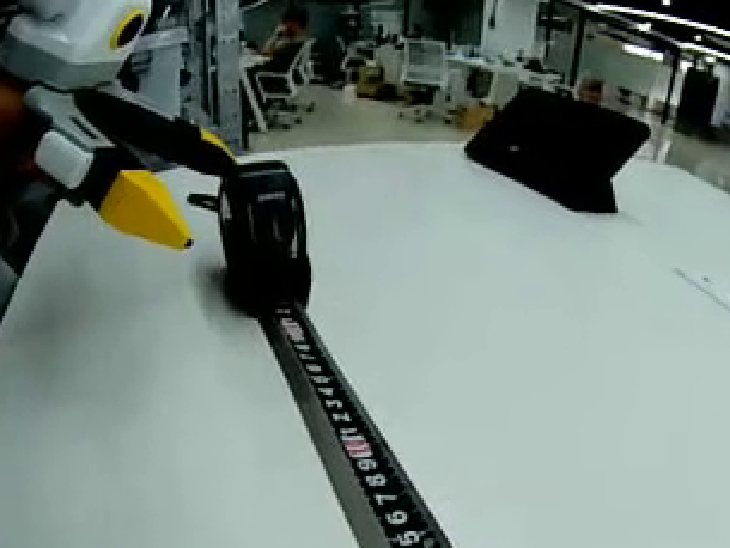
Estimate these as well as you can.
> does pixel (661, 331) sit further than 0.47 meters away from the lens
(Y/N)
N
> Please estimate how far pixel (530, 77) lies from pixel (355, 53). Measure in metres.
Around 1.916 meters
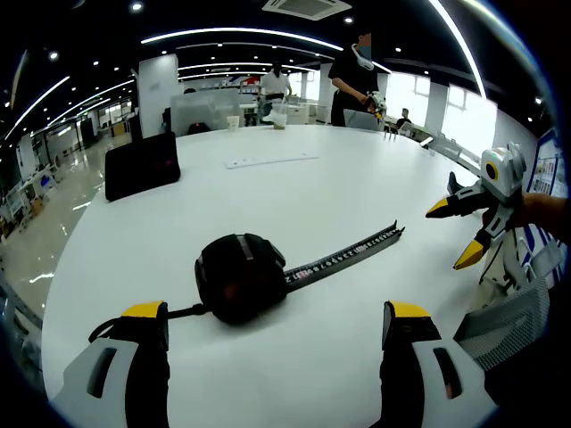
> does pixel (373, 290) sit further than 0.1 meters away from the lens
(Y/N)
Y
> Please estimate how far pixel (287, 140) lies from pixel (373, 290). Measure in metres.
Around 0.713 meters
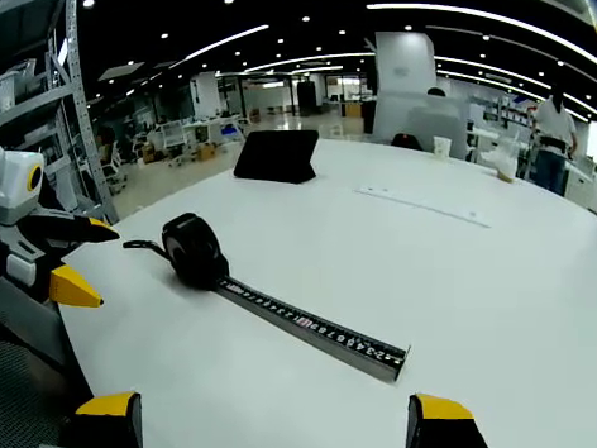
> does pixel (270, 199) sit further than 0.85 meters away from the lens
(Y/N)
N
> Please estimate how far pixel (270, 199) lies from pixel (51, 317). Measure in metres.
Around 0.468 meters
